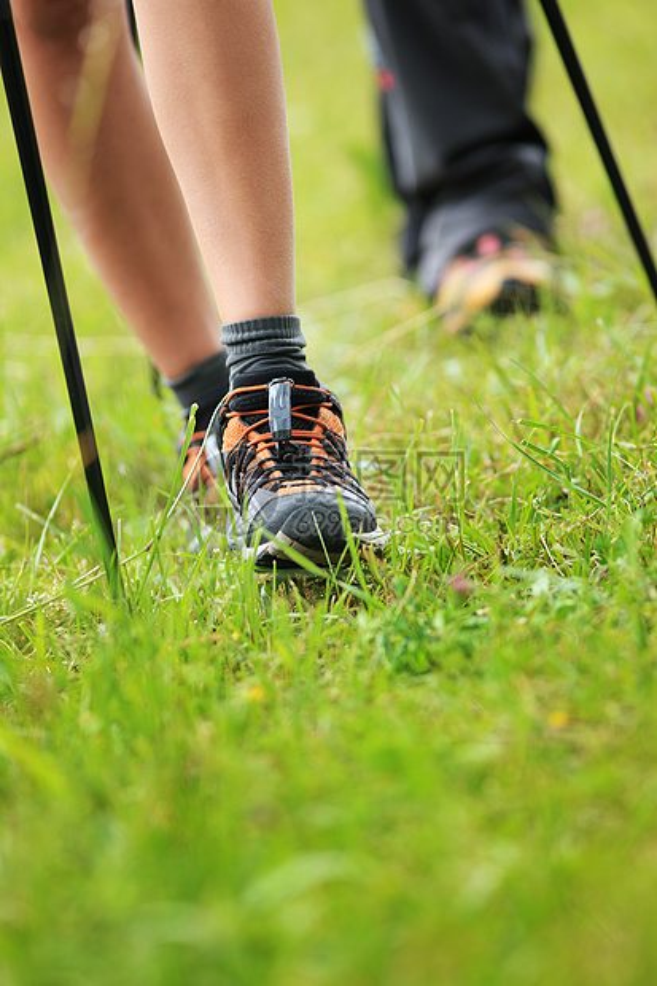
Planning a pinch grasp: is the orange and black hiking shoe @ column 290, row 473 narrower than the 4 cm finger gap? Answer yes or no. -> no
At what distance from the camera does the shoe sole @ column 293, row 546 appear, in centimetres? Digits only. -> 88.4
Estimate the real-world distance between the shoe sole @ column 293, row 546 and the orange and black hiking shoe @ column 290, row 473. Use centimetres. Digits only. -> 7.1
